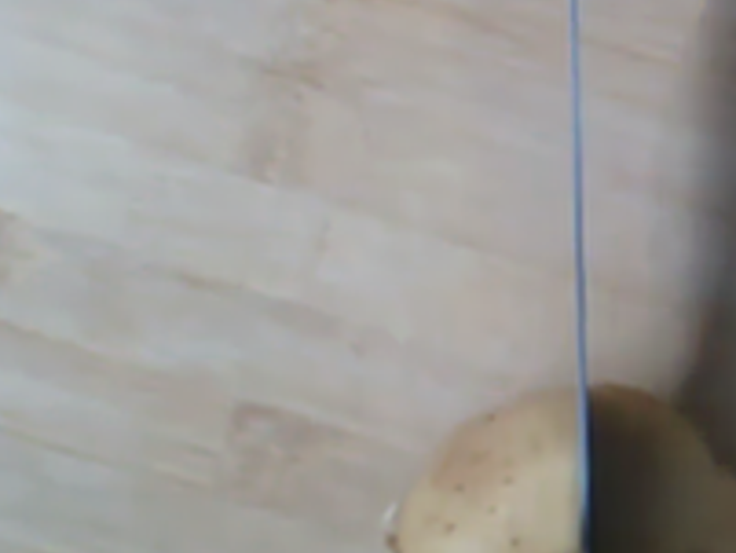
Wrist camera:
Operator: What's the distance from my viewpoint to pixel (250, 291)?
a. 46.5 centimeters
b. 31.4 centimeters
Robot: b.
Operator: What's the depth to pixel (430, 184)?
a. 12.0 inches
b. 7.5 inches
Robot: a.
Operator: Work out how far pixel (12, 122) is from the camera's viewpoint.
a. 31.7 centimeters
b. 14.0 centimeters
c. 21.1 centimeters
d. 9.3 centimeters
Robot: a.
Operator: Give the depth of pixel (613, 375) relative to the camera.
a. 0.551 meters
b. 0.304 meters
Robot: b.
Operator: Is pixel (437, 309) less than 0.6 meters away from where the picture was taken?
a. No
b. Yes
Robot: b.
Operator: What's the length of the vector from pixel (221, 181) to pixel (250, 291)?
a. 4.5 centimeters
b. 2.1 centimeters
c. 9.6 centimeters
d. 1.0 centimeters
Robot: b.
